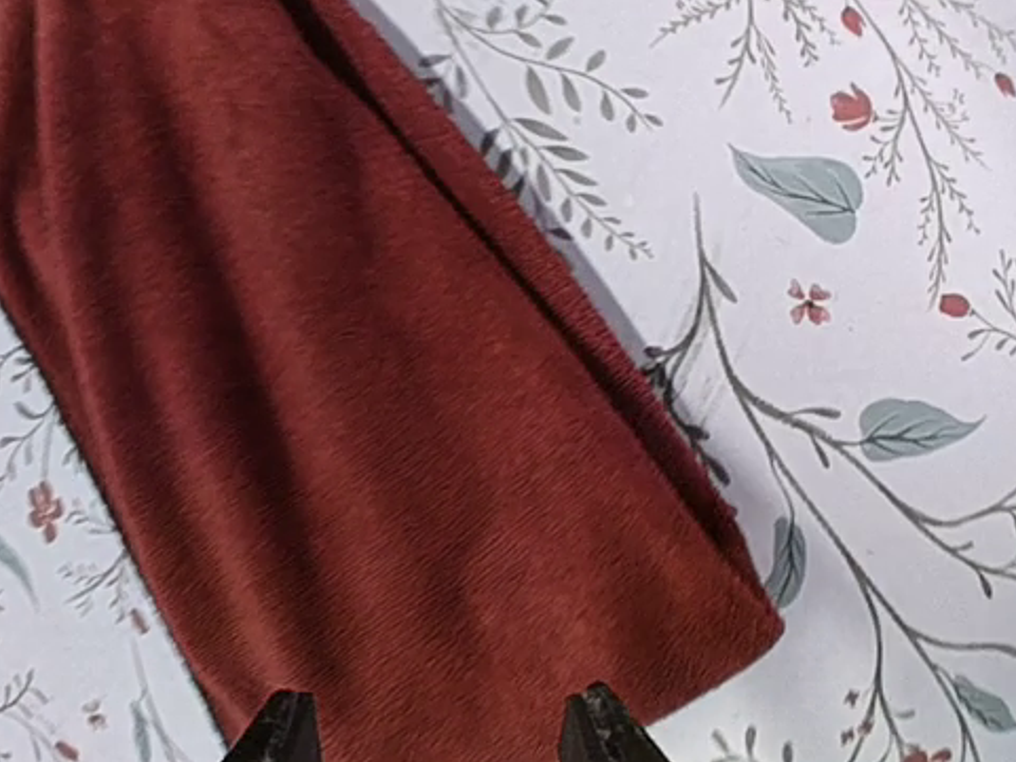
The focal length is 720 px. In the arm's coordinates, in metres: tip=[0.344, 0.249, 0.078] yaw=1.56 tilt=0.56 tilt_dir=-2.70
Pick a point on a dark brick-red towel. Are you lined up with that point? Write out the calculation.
Dark brick-red towel: pixel (406, 497)
Spot straight below the gripper: (512, 600)
Offset right in the picture ≈ -0.024 m
Offset up in the picture ≈ 0.024 m
Picture right, in the arm's axes = (cos(yaw), sin(yaw)) = (cos(1.56), sin(1.56)) = (0.011, 1.000)
Picture up, in the arm's axes = (-sin(yaw), cos(yaw)) = (-1.000, 0.011)
Move = offset right * picture right + offset up * picture up = -0.024 * (0.011, 1.000) + 0.024 * (-1.000, 0.011) = (-0.024, -0.024) m
Goal = tip + move = (0.344, 0.249) + (-0.024, -0.024) = (0.320, 0.225) m
Length of the move = sqrt((-0.024)^2 + (-0.024)^2) = 0.034 m
Lined up (within 0.02 m)? 0.034 >= 0.02, so no
